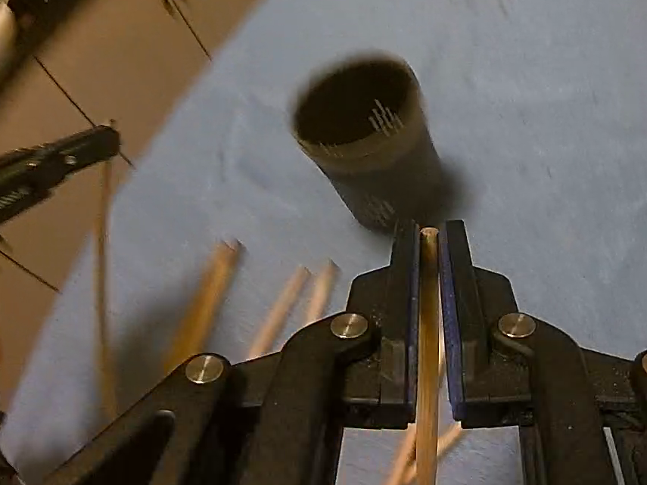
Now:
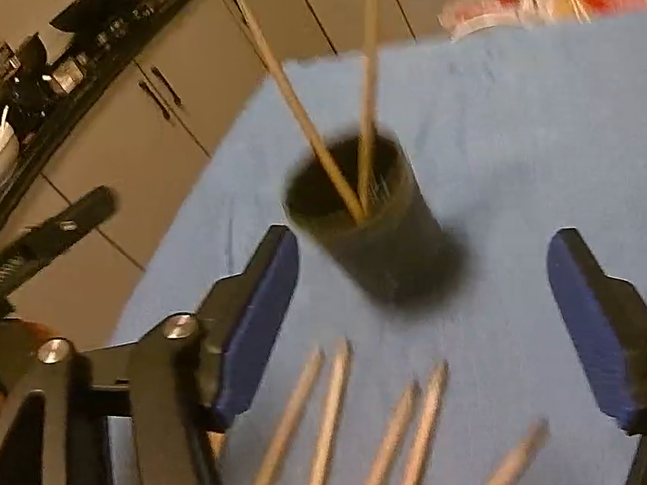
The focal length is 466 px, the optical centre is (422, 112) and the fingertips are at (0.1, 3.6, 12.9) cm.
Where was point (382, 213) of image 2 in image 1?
[386, 142]
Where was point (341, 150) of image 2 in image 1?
[354, 74]
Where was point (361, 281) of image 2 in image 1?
[354, 204]
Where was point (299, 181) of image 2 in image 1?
[309, 98]
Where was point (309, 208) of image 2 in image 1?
[313, 124]
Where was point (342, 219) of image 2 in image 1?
[344, 141]
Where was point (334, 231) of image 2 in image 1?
[334, 150]
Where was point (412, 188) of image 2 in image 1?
[420, 121]
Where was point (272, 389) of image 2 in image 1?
[251, 300]
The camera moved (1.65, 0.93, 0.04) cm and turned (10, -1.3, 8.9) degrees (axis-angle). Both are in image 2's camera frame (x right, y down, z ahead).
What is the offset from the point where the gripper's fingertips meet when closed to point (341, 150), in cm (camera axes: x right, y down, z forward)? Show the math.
In image 1: (354, 74)
Lens distortion: small
Corrected for the turn = (354, 74) rotated by (-10, 1.3, -8.9) degrees = (366, 165)
Disparity in x = 366 - 341 = 25 px
Pixels from centre = 366 - 422 = -56 px
Depth = (focal length * move right - pixels from centre * move ahead) / disparity = (466 * 1.65 - (-56) * 0.04) / 25 = (768.9 - (-2.24)) / 25 = 771.14 / 25 = 30.8 cm
Right of the camera = (x - centre x) * depth / focal length = (341 - 422) * 30.8 / 466 = -5.4 cm
Down from the camera = (y - centre y) * depth / focal length = (150 - 112) * 30.8 / 466 = 2.5 cm
From the fingertips = (right, down, depth) - fingertips = (-5.4, 2.5, 30.8) - (0.1, 3.6, 12.9) = (-5.5, -1.1, 17.9) cm
Is that point where the fingertips would close? no
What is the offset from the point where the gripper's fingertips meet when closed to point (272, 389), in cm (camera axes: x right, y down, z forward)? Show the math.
In image 1: (251, 300)
Lens distortion: too large to triangulate
Estimated depth ≈ 27.9 cm
Right of the camera ≈ -10.8 cm
Down from the camera ≈ 19.9 cm
From the fingertips = (right, down, depth) - fingertips = (-10.8, 19.9, 27.9) - (0.1, 3.6, 12.9) = (-10.9, 16.3, 15.0) cm
Is that point where the fingertips would close? no
